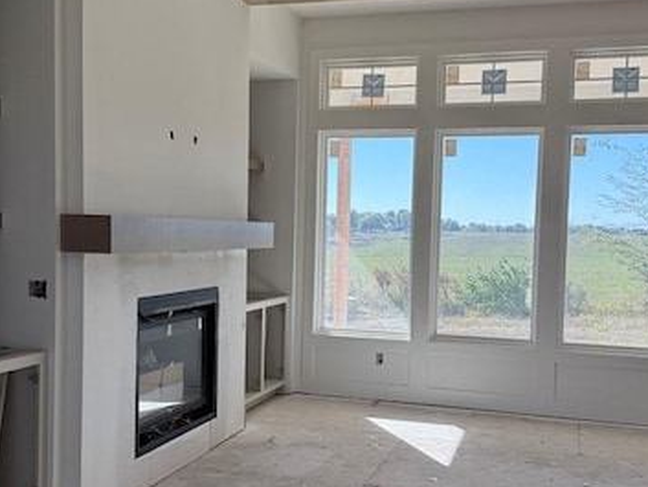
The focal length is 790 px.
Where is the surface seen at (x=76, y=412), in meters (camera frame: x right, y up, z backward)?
(-1.13, -0.77, -3.56)

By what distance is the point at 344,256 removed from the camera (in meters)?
6.64

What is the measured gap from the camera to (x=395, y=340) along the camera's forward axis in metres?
6.43

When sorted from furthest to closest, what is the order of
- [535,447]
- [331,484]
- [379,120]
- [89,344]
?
[379,120], [535,447], [331,484], [89,344]

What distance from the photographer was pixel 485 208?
6.26 meters

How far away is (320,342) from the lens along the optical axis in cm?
663

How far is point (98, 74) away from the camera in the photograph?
3.64m

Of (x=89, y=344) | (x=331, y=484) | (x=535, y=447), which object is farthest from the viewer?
(x=535, y=447)

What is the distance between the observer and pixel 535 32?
601cm

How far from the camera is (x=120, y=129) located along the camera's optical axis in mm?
3841

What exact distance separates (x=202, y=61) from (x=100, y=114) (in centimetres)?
120

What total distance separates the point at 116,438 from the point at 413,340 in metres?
3.08

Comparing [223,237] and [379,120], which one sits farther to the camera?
[379,120]

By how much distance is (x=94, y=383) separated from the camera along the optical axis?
12.0 ft

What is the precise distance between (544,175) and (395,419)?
2183 millimetres

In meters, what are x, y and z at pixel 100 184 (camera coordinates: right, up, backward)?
(-1.05, 0.27, -3.69)

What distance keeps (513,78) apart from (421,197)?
3.79ft

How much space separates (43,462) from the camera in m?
3.50

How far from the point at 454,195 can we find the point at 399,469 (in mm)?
2504

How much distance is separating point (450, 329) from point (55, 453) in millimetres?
3607

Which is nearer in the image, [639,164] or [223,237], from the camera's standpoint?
[223,237]

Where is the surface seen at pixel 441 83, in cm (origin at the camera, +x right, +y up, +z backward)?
(93, 126, -626)

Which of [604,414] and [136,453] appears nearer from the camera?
[136,453]
